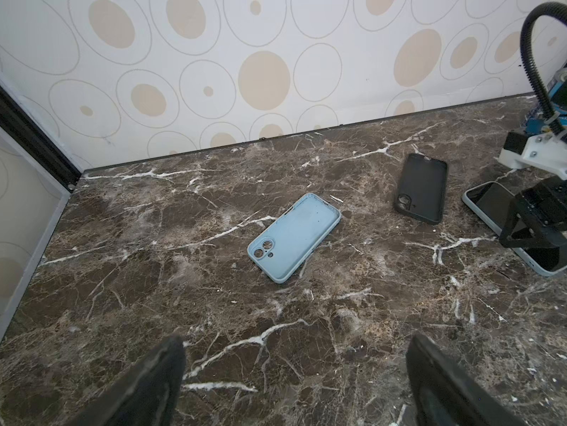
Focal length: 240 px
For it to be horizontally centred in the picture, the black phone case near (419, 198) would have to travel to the left.
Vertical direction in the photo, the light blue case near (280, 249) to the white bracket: up.
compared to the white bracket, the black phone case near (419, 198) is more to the left in this shot.
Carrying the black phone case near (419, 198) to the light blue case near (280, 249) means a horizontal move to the left in the frame.
